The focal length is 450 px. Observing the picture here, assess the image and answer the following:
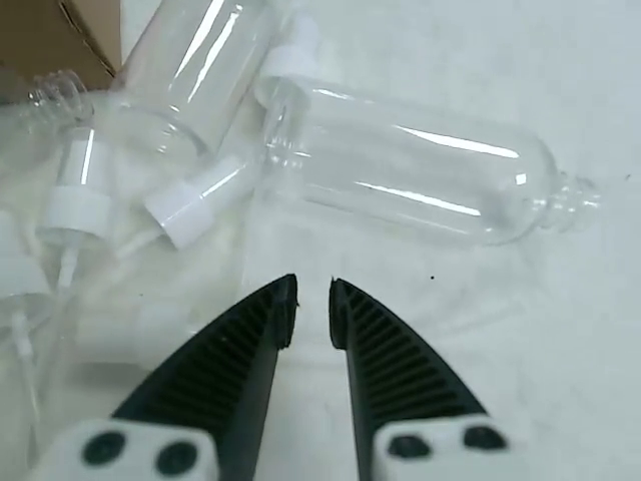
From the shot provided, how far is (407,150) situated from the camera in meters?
0.198

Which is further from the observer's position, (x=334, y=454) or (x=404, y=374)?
(x=334, y=454)

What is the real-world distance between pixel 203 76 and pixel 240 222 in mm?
71

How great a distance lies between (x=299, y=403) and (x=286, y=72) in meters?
0.141

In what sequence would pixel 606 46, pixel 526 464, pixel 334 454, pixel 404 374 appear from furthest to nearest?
1. pixel 606 46
2. pixel 334 454
3. pixel 404 374
4. pixel 526 464

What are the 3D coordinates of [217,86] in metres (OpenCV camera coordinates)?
(-0.050, -0.069, 0.202)

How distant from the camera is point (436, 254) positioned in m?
0.183

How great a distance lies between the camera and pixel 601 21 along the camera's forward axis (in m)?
0.227

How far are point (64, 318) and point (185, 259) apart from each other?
0.048m

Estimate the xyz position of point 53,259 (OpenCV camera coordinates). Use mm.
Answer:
(-108, 7, 178)

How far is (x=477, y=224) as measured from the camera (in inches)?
7.36

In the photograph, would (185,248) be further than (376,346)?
Yes

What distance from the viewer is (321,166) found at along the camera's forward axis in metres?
0.194

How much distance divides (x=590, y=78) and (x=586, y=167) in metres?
0.050

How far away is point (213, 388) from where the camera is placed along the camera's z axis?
93 millimetres

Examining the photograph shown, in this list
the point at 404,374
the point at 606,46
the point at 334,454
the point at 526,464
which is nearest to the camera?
the point at 526,464

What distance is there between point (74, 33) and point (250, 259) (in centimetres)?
10.7

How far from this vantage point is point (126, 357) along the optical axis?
16.5 cm

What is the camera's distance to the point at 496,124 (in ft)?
0.665

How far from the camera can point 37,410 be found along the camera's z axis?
0.521 feet

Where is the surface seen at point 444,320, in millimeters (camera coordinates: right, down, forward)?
(45, 31, 175)

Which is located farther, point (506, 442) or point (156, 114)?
point (156, 114)

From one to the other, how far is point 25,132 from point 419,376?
192 mm
